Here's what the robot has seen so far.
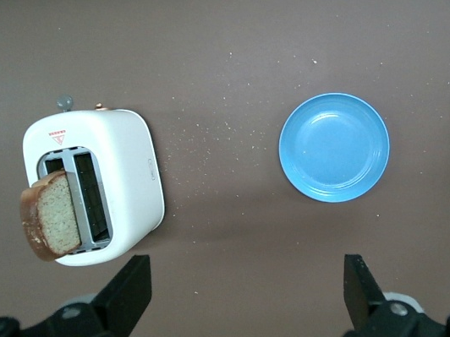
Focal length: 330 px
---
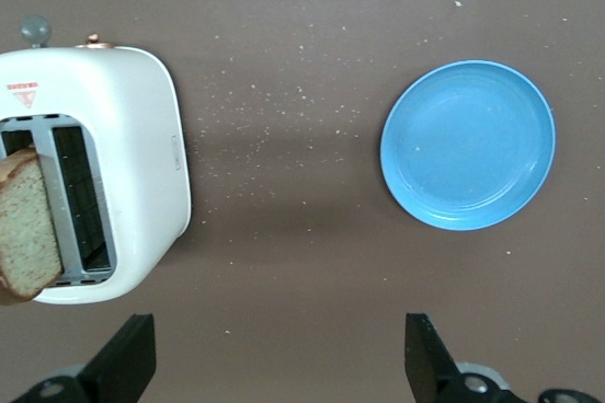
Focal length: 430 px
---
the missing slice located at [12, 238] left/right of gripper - left
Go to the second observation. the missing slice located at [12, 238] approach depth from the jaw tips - 5.7 inches
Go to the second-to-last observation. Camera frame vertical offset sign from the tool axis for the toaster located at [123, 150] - up
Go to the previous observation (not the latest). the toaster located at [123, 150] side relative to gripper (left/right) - left
